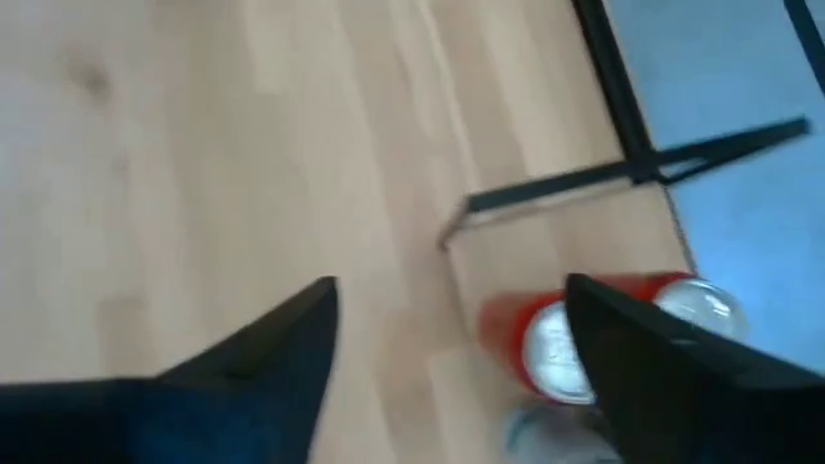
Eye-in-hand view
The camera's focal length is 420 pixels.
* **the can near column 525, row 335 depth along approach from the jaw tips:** 4 inches.
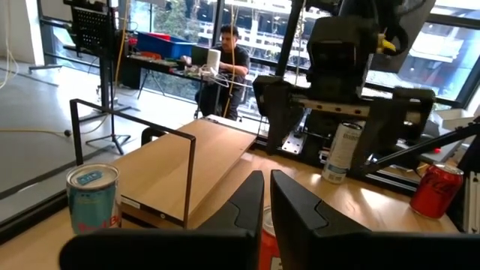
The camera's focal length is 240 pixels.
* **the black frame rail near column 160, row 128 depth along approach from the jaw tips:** 8 inches.
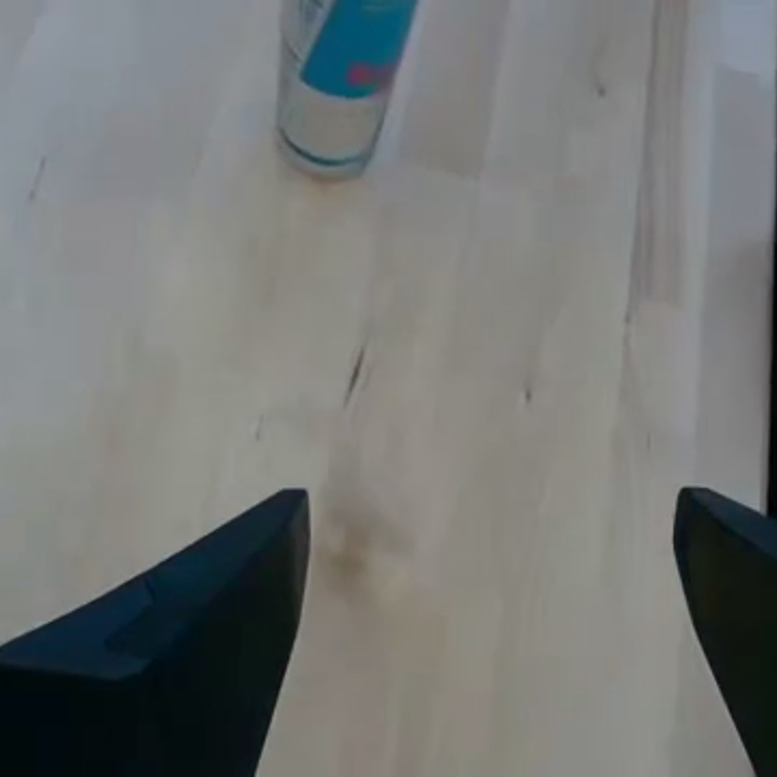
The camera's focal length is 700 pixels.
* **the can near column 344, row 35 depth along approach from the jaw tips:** 8 inches.
